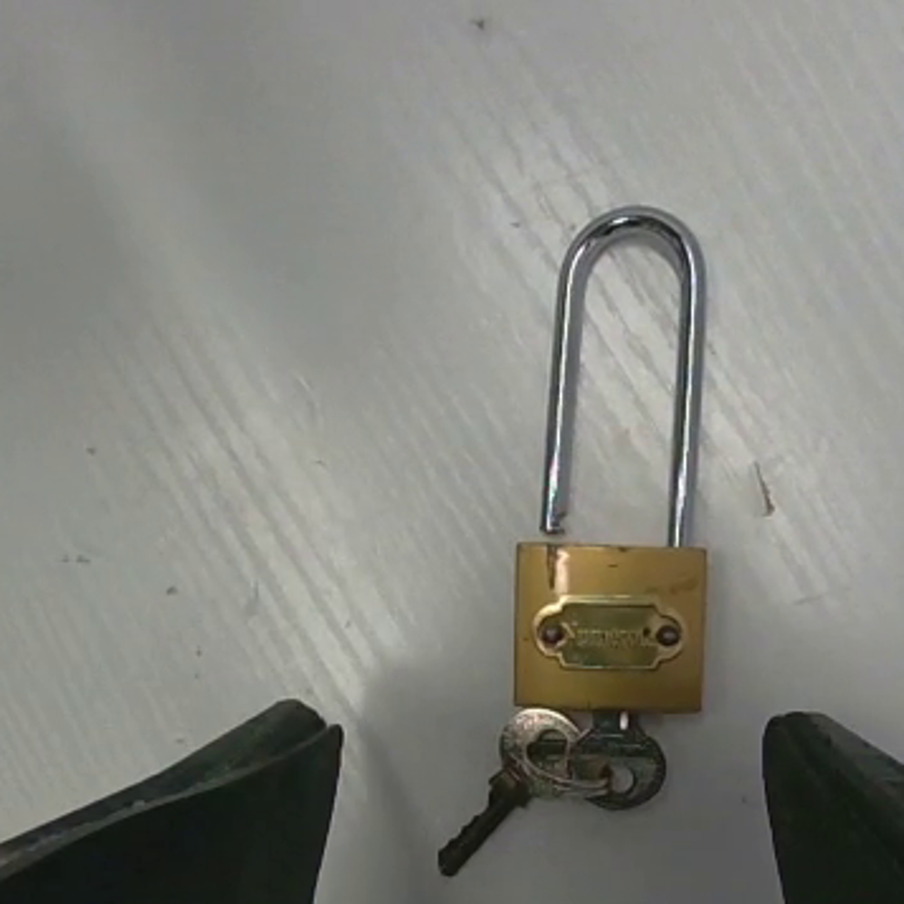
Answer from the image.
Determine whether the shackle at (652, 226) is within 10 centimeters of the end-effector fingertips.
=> yes
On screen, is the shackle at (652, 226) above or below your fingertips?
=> above
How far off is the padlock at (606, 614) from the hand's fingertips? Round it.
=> 2 centimeters
